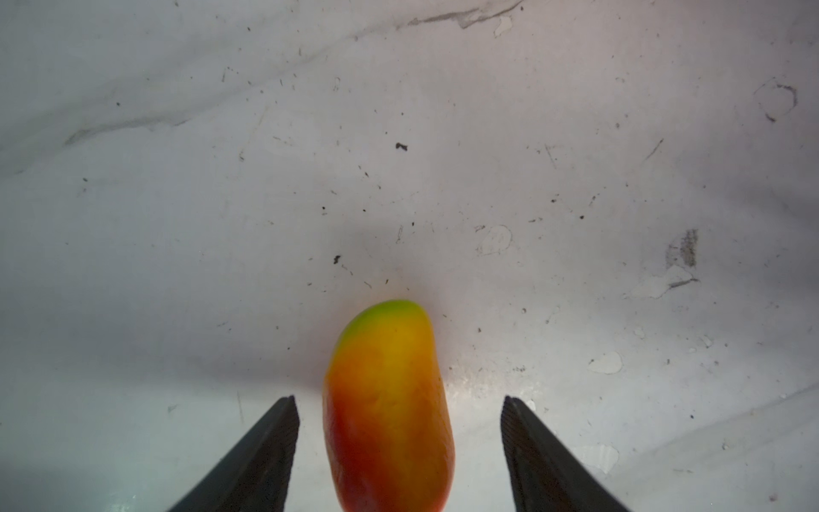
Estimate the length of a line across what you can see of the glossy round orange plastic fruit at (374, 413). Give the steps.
Actual size ≈ 4.4 cm
Edges: (323, 423), (445, 400)
Size in the image = sqrt((445 - 323)^2 + (423 - 400)^2) = 124 px
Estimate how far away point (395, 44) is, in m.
0.129
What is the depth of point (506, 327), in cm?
14.1
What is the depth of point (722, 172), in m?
0.147
